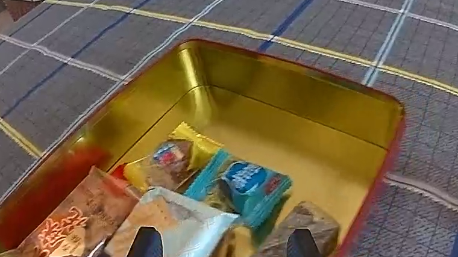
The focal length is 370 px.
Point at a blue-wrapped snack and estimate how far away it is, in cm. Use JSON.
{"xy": [238, 186], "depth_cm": 20.4}
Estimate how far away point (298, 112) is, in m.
0.27
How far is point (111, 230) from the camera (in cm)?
19.7
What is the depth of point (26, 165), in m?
0.29
